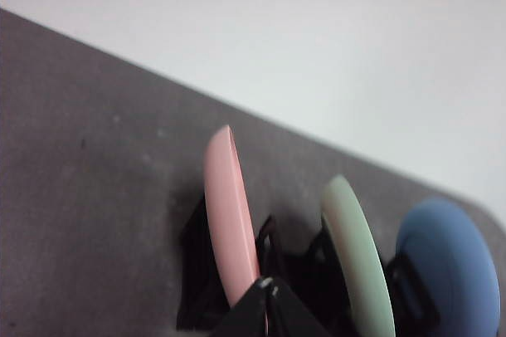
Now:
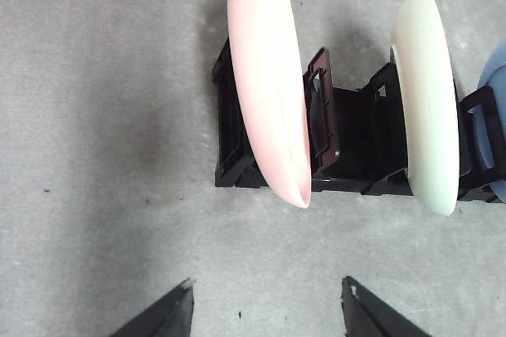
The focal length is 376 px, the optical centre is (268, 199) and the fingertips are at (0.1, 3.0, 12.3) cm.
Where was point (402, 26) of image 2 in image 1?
[328, 199]
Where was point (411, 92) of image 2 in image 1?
[341, 241]
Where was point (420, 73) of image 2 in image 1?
[344, 224]
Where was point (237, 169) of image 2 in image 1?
[199, 307]
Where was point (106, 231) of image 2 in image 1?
out of view
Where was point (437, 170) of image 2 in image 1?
[372, 299]
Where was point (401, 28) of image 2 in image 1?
[327, 200]
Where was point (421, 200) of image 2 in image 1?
[367, 334]
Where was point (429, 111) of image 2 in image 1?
[356, 251]
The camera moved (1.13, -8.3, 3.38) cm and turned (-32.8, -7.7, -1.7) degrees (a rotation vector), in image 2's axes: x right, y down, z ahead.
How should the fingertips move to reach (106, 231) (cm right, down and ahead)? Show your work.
Match in image 1: out of view, so can't triangulate
Estimated depth ≈ 29.8 cm
Right of the camera = (x - centre x) × depth / focal length = (106 - 268) × 29.8 / 376 = -12.8 cm
Down from the camera = (y - centre y) × depth / focal length = (231 - 199) × 29.8 / 376 = 2.5 cm
From the fingertips = (right, down, depth) - fingertips = (-12.8, 2.5, 29.8) - (0.1, 3.0, 12.3) = (-12.9, -0.5, 17.5) cm
Between the fingers? no
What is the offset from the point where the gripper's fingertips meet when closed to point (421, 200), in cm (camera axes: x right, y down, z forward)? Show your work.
Match in image 1: (367, 334)
Lens distortion: small
With the camera's turn undone = (367, 334) rotated by (32.8, 7.7, 1.7) degrees = (419, 116)
Shift in y = 116 - 200 = -84 px
Pixels from centre = 116 - 199 = -83 px
Depth = (focal length × move down - pixels from centre × move ahead) / shift = (376 × (-8.3) - (-83) × 3.38) / (-84) = (-3120.8 - (-280.54)) / (-84) = -2840.26 / (-84) = 33.8 cm
Right of the camera = (x - centre x) × depth / focal length = (421 - 268) × 33.8 / 376 = 13.8 cm
Down from the camera = (y - centre y) × depth / focal length = (200 - 199) × 33.8 / 376 = 0.1 cm
From the fingertips = (right, down, depth) - fingertips = (13.8, 0.1, 33.8) - (0.1, 3.0, 12.3) = (13.7, -2.9, 21.5) cm
Between the fingers? no
